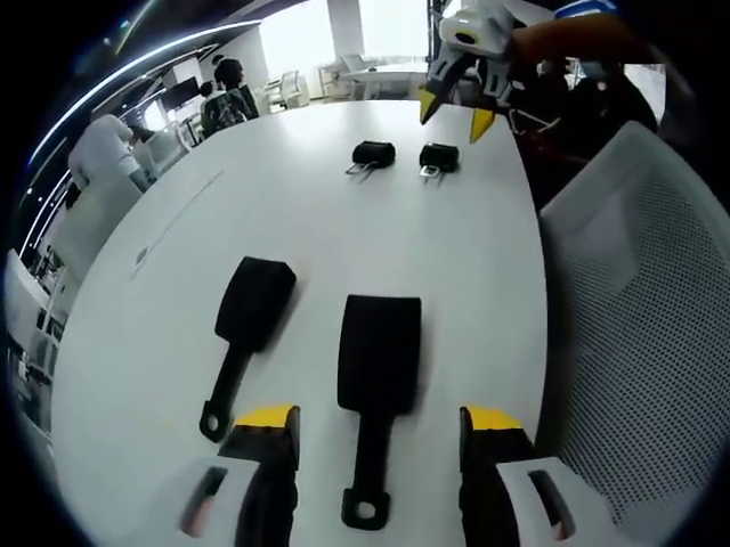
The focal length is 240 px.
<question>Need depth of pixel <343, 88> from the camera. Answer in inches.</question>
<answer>104.9 inches</answer>
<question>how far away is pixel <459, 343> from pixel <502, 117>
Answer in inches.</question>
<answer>24.3 inches</answer>
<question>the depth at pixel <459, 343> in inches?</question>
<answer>6.4 inches</answer>
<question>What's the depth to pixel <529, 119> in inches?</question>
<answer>34.8 inches</answer>
